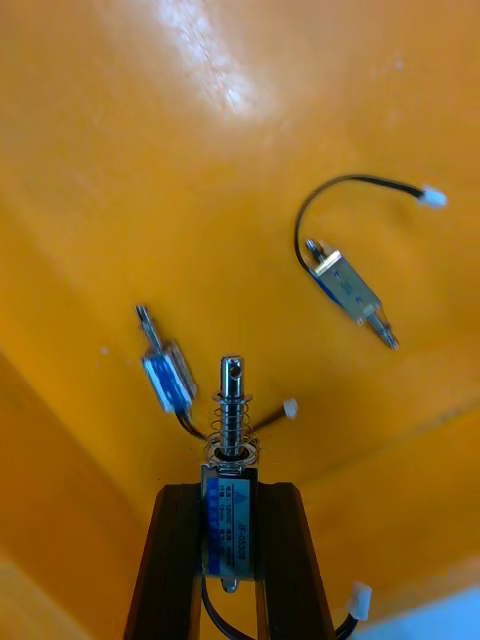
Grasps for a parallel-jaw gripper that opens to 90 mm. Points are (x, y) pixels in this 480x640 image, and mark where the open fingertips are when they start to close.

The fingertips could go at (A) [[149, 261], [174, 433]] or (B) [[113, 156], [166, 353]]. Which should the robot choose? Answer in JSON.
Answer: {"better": "A", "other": "finger_hits_object"}

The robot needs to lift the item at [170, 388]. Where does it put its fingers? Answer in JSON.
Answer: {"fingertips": [[127, 366], [201, 340]]}

